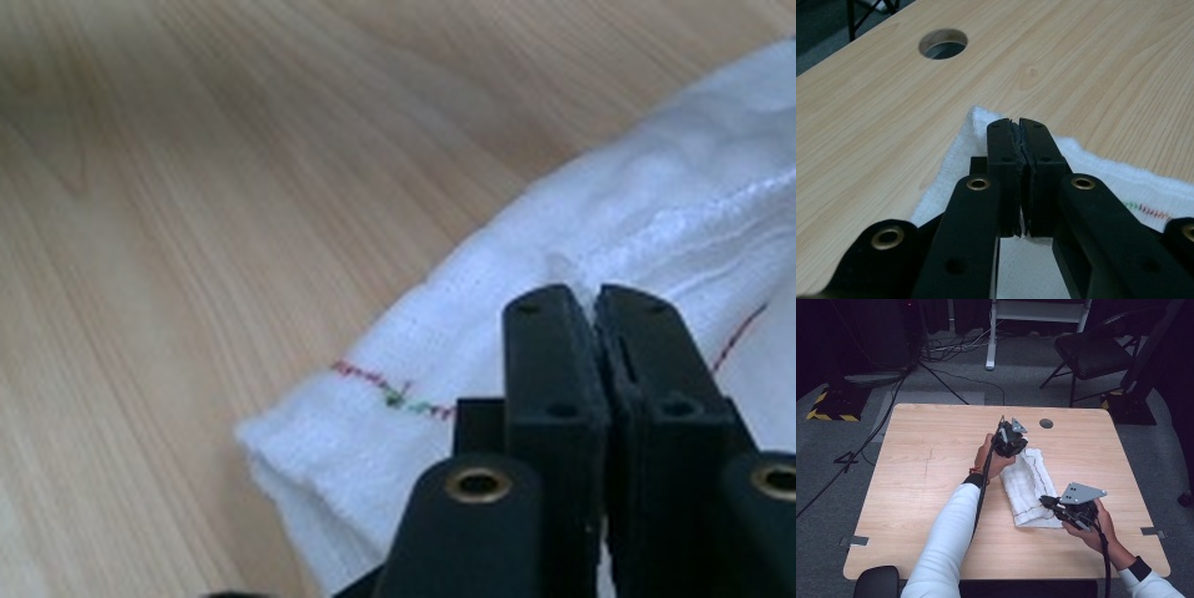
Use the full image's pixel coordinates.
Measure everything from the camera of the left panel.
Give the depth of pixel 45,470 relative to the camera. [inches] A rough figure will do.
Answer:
around 8 inches
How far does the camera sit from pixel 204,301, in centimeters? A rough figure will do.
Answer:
around 22 centimeters
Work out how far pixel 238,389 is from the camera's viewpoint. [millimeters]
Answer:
around 206 millimeters
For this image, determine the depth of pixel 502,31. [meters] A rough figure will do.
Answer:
around 0.30 meters
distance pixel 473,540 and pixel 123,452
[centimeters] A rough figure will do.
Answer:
around 15 centimeters
